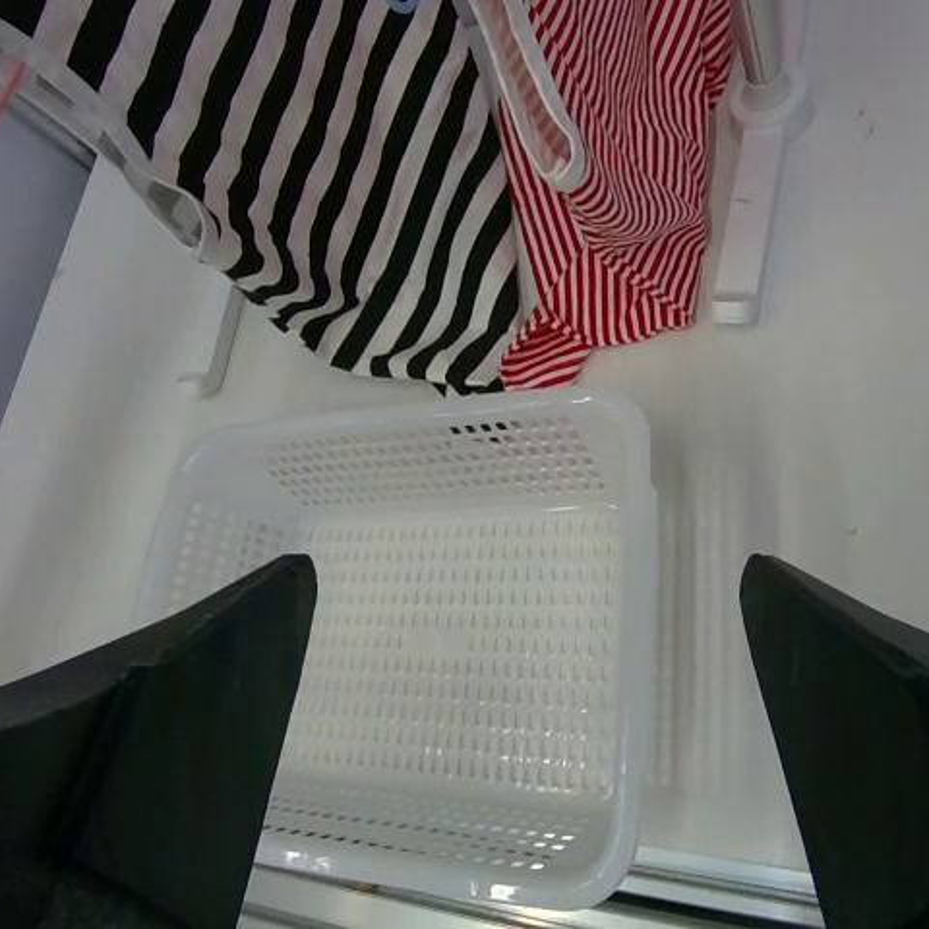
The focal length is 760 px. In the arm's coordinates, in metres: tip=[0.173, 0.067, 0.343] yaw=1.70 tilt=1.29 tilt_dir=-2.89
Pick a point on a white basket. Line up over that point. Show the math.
White basket: pixel (463, 755)
Where the gripper would land: (762, 709)
Offset right in the picture ≈ -0.191 m
Offset up in the picture ≈ -0.021 m
Picture right, in the arm's axes = (cos(yaw), sin(yaw)) = (cos(1.70), sin(1.70)) = (-0.129, 0.992)
Picture up, in the arm's axes = (-sin(yaw), cos(yaw)) = (-0.992, -0.129)
Move = offset right · picture right + offset up · picture up = -0.191 · (-0.129, 0.992) + (-0.021) · (-0.992, -0.129) = (0.045, -0.187) m
Goal = tip + move = (0.173, 0.067) + (0.045, -0.187) = (0.218, -0.120) m
Distance to move = √(0.045² + (-0.187)²) = 0.192 m
Lined up already (within 0.02 m)? 0.192 ≥ 0.02, so no
